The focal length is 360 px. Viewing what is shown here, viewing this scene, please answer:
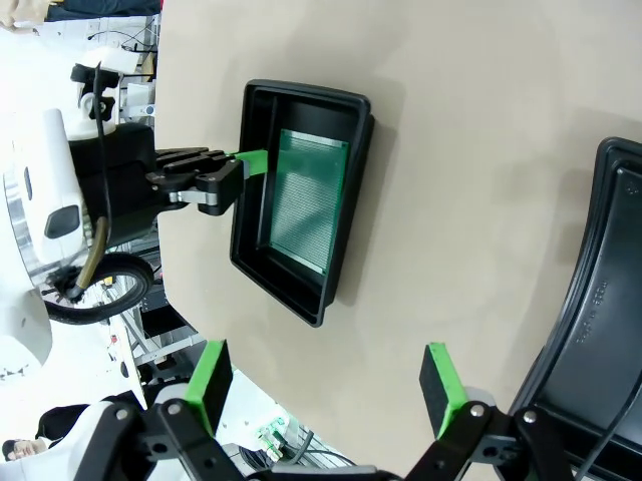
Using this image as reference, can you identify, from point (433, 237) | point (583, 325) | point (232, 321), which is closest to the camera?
point (583, 325)

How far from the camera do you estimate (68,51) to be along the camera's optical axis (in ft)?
6.870

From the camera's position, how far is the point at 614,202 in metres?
0.151

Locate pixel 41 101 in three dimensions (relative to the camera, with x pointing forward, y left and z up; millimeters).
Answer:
(2048, 2209, 1182)

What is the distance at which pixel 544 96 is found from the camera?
169 mm

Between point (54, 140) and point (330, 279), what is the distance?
0.228m

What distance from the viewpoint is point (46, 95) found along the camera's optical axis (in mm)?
2070

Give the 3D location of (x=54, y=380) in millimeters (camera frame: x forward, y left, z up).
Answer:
(2158, 2105, -1026)

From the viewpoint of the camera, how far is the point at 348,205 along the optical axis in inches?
10.81

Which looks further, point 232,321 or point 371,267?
point 232,321

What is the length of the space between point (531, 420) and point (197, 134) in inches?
18.50

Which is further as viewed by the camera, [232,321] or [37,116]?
[232,321]

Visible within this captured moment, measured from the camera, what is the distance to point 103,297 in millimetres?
1698

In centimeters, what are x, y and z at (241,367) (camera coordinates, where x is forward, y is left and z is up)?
(49.1, 11.4, -16.8)

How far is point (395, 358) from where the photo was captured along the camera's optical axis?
0.291 metres

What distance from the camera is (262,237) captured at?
0.370 m

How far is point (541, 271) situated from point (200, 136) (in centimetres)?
41.3

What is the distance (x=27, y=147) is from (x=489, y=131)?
0.278 metres

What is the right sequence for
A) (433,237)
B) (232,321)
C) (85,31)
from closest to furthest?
(433,237) → (232,321) → (85,31)

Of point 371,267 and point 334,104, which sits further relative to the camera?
point 371,267

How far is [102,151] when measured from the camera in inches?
7.73

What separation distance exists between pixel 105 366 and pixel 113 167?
297.0 centimetres

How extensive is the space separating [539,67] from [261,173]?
256 millimetres
